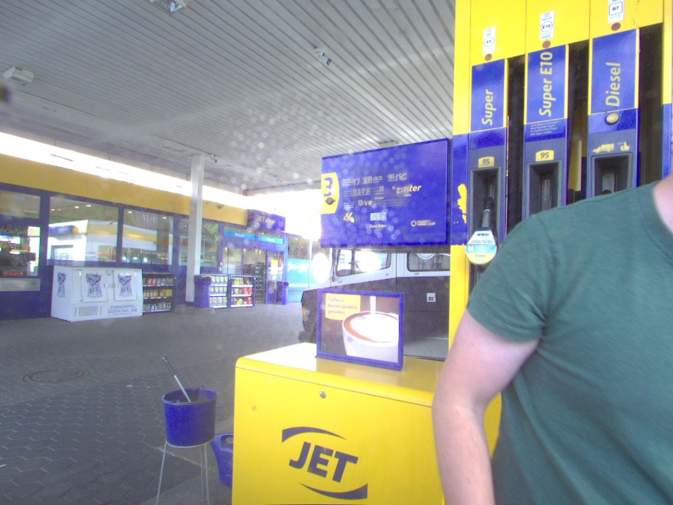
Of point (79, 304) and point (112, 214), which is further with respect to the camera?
point (112, 214)

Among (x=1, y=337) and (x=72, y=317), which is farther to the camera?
(x=72, y=317)

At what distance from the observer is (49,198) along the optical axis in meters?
9.46

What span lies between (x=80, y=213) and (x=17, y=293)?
5024 mm

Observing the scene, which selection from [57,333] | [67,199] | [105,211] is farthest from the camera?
[105,211]

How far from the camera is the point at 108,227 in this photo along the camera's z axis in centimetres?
1582

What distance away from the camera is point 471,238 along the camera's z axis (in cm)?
122

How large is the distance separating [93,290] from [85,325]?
3.12 feet

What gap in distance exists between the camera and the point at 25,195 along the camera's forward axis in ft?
32.2

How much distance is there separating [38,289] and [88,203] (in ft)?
9.11

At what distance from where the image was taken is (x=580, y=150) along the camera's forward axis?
1067 mm

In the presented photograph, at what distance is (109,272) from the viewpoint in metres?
9.88

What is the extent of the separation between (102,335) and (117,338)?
0.37m

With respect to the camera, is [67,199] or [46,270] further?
[67,199]

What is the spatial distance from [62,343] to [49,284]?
127 inches

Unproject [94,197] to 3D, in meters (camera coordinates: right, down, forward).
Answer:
(-6.20, -1.35, 10.29)

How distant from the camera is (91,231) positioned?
1476 cm

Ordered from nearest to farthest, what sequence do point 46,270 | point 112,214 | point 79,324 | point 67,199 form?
point 79,324
point 46,270
point 67,199
point 112,214

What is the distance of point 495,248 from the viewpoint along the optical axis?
1193 millimetres

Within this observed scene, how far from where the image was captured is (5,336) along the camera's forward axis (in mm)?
7014

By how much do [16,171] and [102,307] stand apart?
3444 mm

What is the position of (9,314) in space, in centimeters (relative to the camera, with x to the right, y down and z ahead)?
(-723, 132, 875)

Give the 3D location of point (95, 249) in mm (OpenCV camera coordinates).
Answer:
(-9082, -119, 15135)
